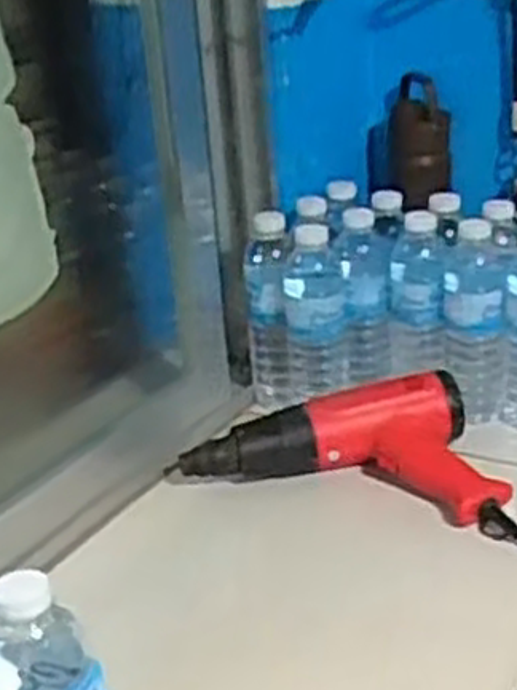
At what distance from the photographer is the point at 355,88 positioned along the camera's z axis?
126.2cm

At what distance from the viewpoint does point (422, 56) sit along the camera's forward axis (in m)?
1.24

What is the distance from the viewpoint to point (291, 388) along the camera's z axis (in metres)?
1.19

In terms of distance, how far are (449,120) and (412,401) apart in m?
0.37

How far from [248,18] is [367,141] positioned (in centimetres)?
21.7

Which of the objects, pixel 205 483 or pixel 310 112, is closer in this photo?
pixel 205 483

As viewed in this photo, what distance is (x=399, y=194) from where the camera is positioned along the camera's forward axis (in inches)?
46.27

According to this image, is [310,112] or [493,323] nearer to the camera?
[493,323]

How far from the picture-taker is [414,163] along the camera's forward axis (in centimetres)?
125.4

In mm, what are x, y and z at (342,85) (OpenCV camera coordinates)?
(91, -276, 1249)

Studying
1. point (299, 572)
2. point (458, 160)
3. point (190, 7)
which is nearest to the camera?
point (299, 572)

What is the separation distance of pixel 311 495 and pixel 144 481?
0.556 feet

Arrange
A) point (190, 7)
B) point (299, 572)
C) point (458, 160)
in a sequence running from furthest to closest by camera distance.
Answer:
point (458, 160) > point (190, 7) > point (299, 572)

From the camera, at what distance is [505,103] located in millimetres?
1224

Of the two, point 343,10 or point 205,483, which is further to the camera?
point 343,10

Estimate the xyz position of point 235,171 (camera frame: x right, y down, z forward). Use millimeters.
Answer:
(-22, -177, 1208)

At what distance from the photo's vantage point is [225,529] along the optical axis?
1064mm

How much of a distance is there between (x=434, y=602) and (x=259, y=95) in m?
0.55

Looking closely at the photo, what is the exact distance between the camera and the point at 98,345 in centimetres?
133.4

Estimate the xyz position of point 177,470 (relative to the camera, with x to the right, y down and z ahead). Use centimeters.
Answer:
(-7.6, 11.9, 108.7)

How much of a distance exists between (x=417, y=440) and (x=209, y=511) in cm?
20.7

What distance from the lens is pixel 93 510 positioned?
1.09m

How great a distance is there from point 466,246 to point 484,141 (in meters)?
0.20
